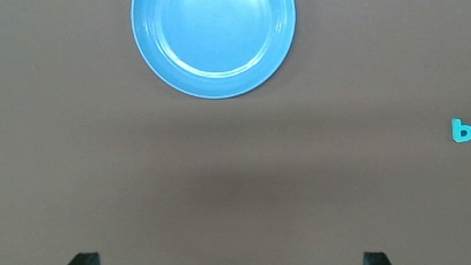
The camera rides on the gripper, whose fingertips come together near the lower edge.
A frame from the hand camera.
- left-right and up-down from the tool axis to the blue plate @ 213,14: 0.049 m to the left and 0.127 m up
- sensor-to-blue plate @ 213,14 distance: 0.551 m
